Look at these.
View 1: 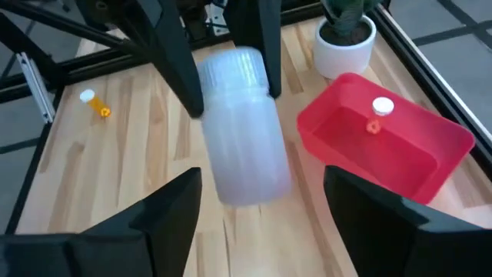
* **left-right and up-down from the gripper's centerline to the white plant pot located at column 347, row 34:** 0.160 metres to the right, 0.070 metres up.
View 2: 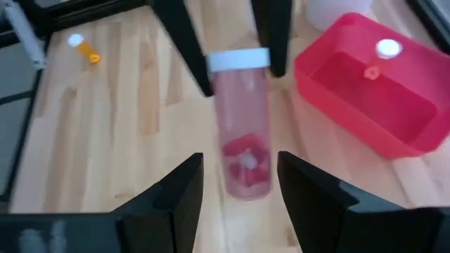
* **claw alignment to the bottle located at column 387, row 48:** 0.196 metres to the right, 0.047 metres up.
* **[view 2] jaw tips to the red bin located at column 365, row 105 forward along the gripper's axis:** 0.224 metres.
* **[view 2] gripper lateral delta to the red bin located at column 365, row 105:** 0.194 metres to the right.
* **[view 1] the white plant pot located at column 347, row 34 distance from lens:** 0.418 metres.
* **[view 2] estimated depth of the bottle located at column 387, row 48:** 0.289 metres.
